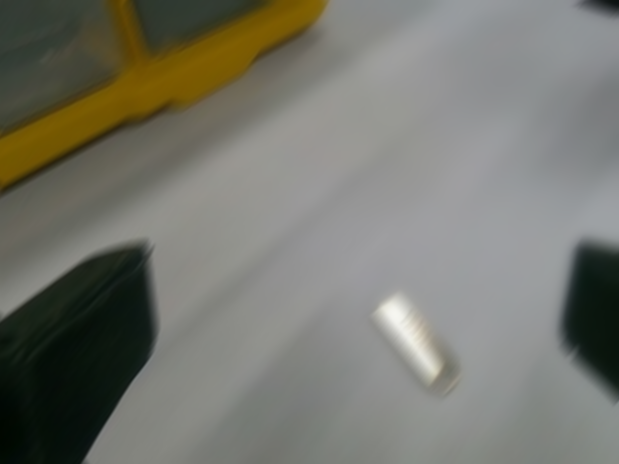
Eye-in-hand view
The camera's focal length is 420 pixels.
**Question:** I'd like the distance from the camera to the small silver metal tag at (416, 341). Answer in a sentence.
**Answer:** The small silver metal tag at (416, 341) appears at a camera distance of 15.5 cm.

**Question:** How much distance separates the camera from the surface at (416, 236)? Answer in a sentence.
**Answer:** The camera sees the surface at (416, 236) at a depth of 18.6 cm.

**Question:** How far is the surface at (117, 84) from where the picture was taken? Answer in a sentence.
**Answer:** The surface at (117, 84) is at a depth of 20.7 cm.

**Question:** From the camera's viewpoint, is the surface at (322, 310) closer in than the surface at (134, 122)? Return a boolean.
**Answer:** True

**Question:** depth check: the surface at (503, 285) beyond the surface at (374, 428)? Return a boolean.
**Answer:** True

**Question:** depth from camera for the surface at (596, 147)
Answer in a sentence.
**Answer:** The surface at (596, 147) has a depth from the camera of 22.4 cm.

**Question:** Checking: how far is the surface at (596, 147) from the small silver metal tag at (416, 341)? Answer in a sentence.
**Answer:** The surface at (596, 147) and the small silver metal tag at (416, 341) sit about 15.9 cm from each other.

